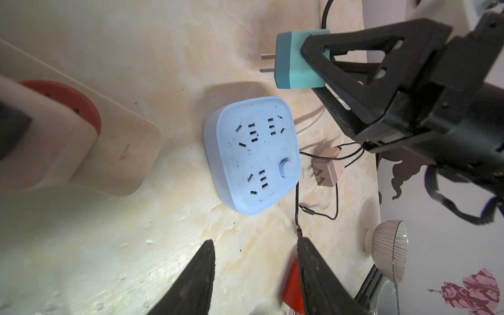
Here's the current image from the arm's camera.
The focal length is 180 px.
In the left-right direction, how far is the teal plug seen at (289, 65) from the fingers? right by 31 millimeters
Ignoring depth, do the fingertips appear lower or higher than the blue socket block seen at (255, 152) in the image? lower
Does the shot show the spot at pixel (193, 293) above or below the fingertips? below
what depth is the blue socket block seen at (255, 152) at about 161 millimeters
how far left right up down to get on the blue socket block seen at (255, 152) right by 2 millimeters and up by 15 millimeters
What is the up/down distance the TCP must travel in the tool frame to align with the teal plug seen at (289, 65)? up by 82 millimeters
